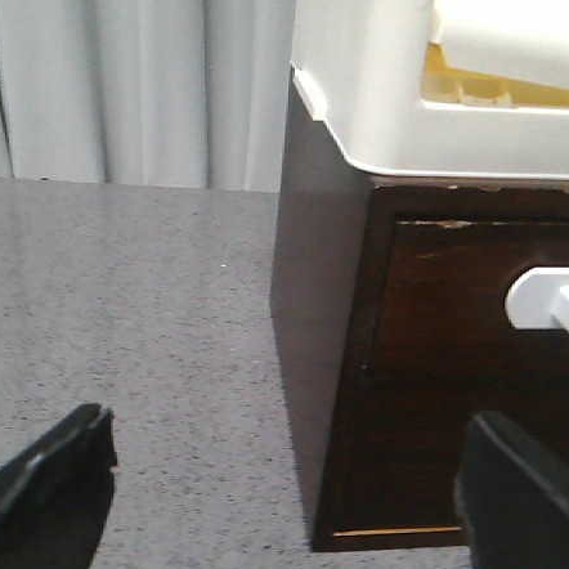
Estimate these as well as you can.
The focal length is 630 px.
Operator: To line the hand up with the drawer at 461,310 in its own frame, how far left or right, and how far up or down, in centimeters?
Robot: You'd move 7.5 centimeters right and 4.0 centimeters down.
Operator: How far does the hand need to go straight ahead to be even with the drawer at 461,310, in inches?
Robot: About 6.0 inches.
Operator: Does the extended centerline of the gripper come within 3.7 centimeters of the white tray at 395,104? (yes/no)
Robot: No.
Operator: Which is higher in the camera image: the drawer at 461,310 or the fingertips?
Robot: In the camera image, the drawer at 461,310 appears higher than the fingertips.
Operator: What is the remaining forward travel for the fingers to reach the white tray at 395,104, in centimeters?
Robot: Approx. 14.8 centimeters.
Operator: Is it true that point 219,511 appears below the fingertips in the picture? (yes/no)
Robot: Yes.
